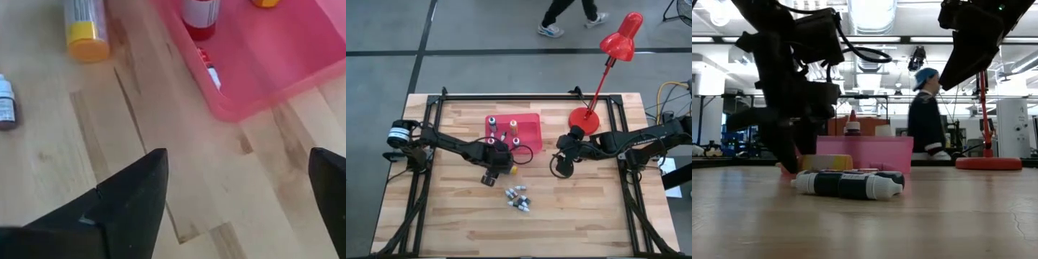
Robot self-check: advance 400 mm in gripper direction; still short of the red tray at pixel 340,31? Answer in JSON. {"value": false}
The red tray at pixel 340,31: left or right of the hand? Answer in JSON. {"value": "right"}
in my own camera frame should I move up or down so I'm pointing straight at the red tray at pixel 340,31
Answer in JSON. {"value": "up"}
